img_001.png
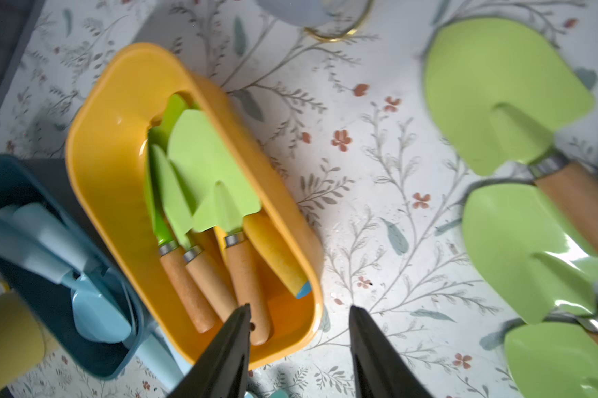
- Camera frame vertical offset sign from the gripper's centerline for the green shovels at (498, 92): up
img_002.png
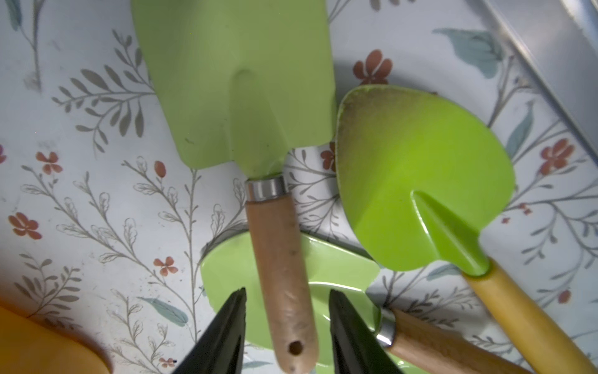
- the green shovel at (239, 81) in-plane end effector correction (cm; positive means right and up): (-2.1, 8.4)
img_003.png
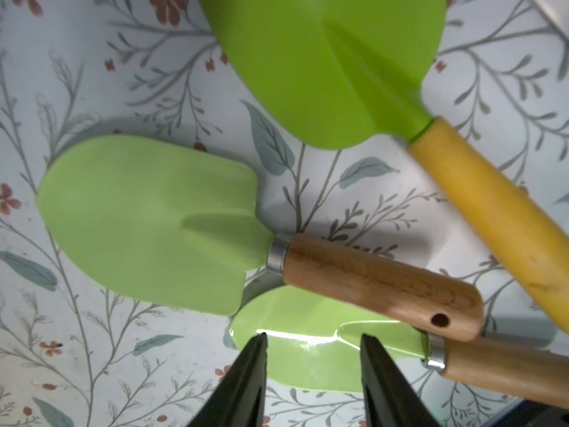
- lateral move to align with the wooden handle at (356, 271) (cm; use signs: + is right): 1.5
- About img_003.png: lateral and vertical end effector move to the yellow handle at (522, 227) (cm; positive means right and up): (7.8, 4.2)
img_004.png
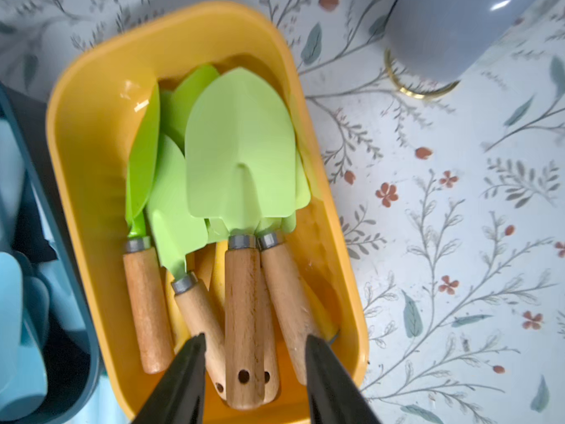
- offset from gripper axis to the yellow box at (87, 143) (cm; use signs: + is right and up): (-12.1, 2.9)
